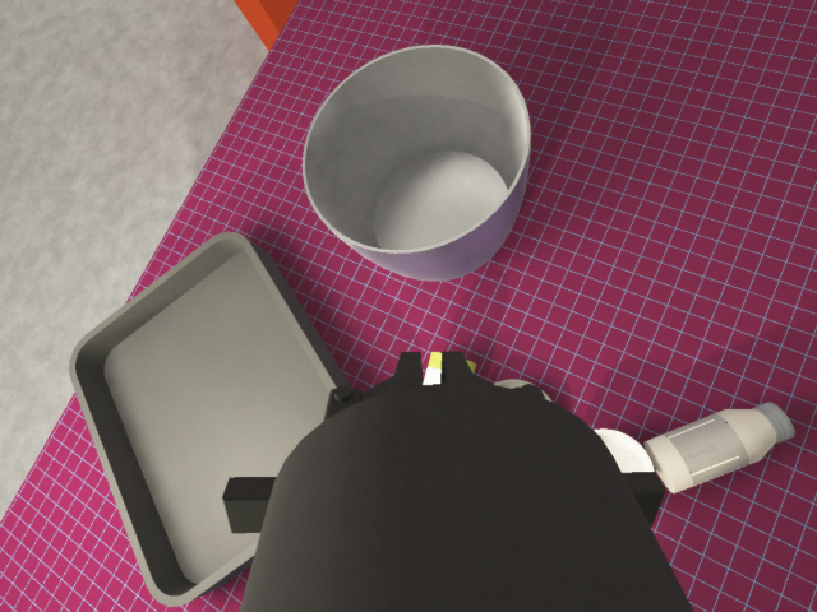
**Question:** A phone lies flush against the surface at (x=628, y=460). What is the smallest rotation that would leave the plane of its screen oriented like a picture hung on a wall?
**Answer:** Approx. 89°

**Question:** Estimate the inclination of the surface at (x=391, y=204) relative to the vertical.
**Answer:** Approx. 90°

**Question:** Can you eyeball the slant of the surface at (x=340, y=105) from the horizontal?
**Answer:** Approx. 89°

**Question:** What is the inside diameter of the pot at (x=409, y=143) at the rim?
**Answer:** Approx. 18.9 centimetres

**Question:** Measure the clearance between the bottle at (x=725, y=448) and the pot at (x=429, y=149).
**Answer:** Approx. 20.8 centimetres

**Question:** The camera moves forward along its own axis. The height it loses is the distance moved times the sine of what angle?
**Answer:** Approx. 69°

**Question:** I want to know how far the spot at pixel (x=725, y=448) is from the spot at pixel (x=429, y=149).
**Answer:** Approx. 40.0 centimetres

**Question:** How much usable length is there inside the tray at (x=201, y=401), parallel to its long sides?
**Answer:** Approx. 29.5 centimetres

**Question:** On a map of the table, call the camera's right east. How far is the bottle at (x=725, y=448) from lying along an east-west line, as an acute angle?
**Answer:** Approx. 22°

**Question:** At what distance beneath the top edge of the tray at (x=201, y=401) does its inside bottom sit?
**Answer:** Approx. 3.9 centimetres

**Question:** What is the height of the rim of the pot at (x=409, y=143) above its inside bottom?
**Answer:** Approx. 13.3 centimetres

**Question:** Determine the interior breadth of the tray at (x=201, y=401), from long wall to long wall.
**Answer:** Approx. 23.8 centimetres

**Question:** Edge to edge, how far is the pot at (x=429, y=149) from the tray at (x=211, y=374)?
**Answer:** Approx. 9.5 centimetres

